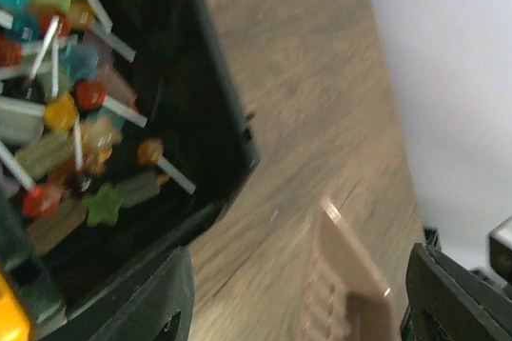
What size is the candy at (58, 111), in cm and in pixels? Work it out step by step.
True span ≈ 1.6 cm
Edge pixels: (52, 101), (70, 130)
Apparent span = √((70 - 52)² + (130 - 101)²) = 34 px
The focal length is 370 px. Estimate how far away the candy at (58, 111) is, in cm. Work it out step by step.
Depth = focal length · true span / apparent span = 370 · 1.6 / 34 = 17.4 cm
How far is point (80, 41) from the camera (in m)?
0.200
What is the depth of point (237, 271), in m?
0.292
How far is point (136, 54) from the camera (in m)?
0.221
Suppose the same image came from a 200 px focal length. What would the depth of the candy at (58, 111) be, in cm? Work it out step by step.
Depth = focal length · true span / apparent span = 200 · 1.6 / 34 = 9.4 cm
